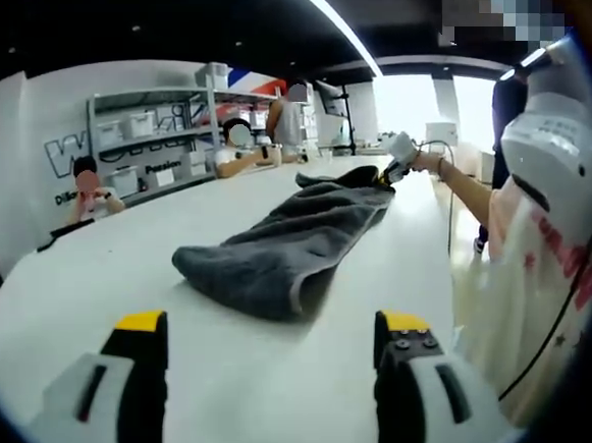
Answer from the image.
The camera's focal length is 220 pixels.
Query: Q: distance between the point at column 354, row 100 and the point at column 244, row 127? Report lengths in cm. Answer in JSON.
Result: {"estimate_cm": 470}
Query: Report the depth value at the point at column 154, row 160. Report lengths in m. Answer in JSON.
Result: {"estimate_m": 2.53}
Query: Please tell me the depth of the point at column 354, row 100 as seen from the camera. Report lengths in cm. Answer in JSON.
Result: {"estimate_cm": 514}
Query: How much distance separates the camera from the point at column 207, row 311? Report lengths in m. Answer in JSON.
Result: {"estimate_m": 0.21}
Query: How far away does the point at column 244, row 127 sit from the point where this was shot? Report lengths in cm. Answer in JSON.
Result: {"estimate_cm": 177}
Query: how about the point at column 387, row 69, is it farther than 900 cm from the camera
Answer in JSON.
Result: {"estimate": false}
